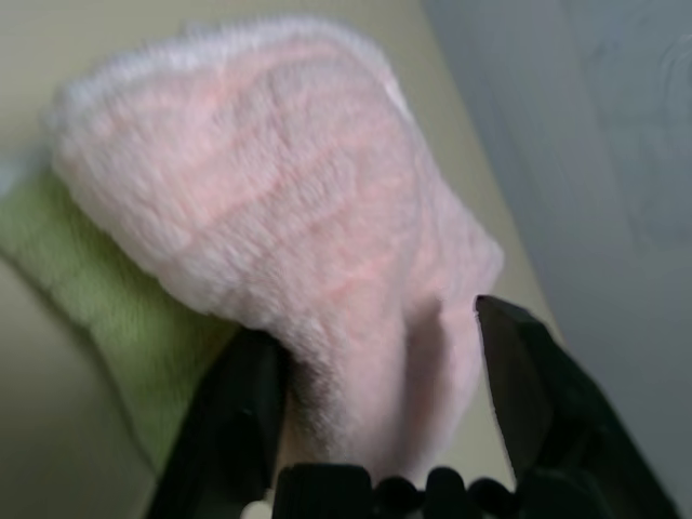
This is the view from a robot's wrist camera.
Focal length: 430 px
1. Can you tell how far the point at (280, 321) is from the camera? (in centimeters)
Maybe 10 cm.
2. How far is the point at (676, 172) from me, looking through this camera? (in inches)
40 in.
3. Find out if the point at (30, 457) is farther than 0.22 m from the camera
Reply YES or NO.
NO
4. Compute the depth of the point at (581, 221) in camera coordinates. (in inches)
Roughly 45 in from the viewpoint.
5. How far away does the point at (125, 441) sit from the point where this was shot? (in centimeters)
15 cm, roughly.
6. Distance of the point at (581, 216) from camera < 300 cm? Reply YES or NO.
YES
